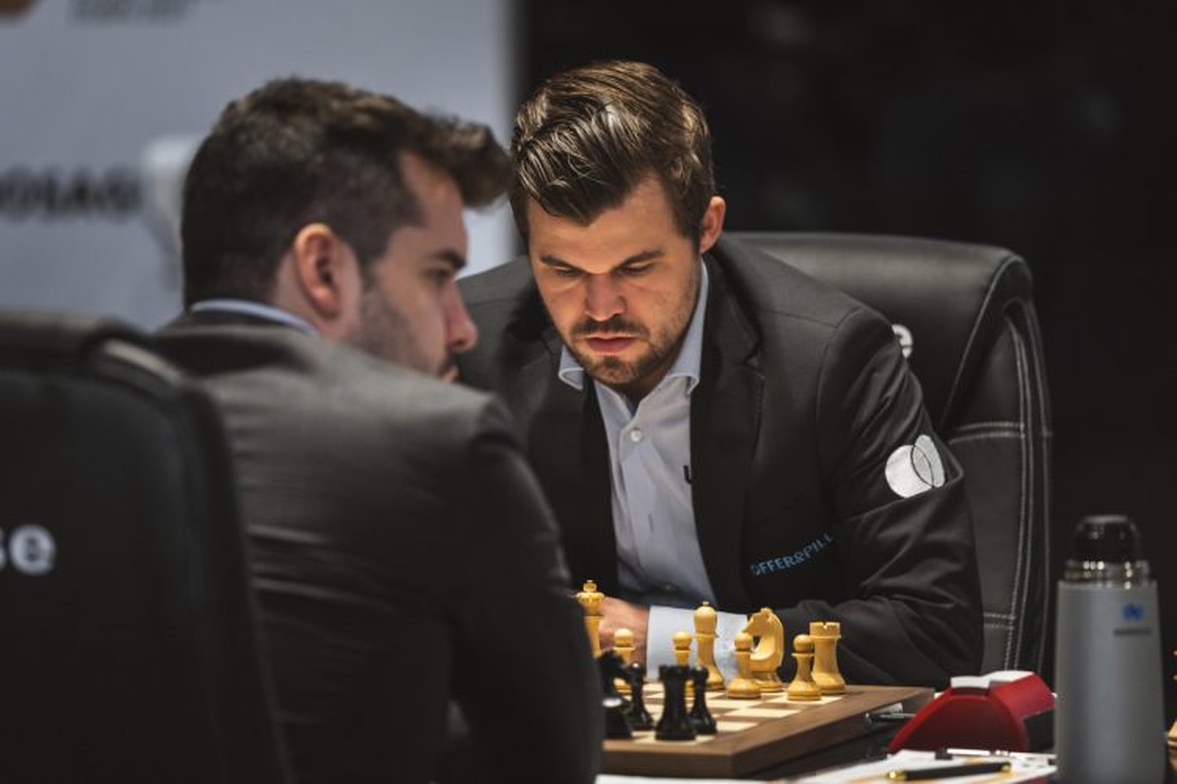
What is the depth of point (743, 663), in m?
3.24
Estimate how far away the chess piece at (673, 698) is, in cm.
279.5
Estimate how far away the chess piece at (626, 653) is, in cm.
326.4
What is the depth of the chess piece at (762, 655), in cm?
330.1
